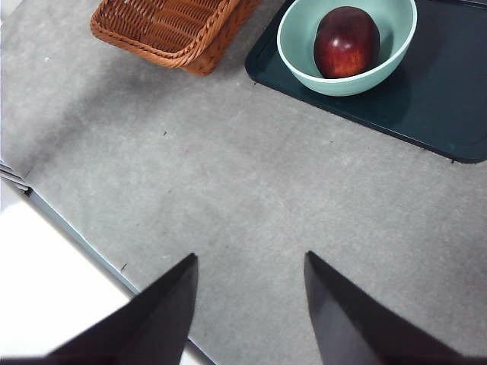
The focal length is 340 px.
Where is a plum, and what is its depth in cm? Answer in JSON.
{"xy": [346, 41], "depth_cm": 29.7}
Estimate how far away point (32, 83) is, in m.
0.538
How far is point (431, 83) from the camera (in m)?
0.317
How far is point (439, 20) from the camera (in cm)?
33.6
